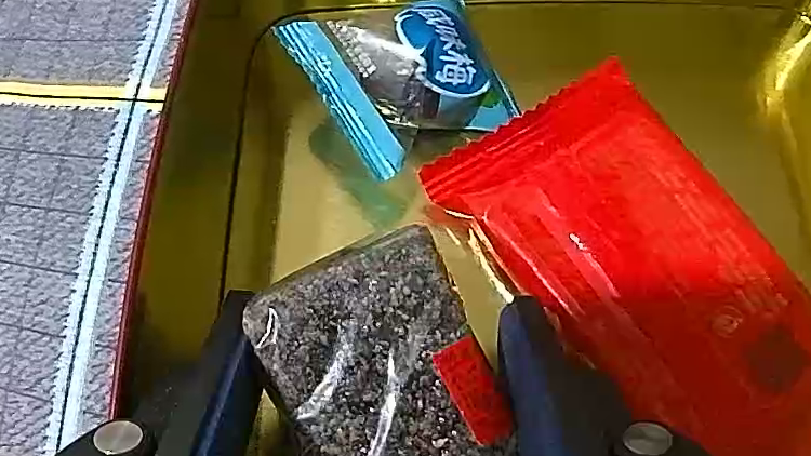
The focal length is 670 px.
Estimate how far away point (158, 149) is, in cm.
11.5
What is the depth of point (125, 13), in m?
0.200
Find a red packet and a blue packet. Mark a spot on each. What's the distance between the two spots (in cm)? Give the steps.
Red packet: pixel (596, 210), depth ≈ 14.0 cm
Blue packet: pixel (391, 74), depth ≈ 15.0 cm
Gap across the image ≈ 5.4 cm
Depth gap = 15.0 − 14.0 = 1.0 cm
Distance = √(gap across the image² + depth gap²) = √(5.4² + 1.0²) = 5.5 cm
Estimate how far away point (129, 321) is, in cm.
9.9
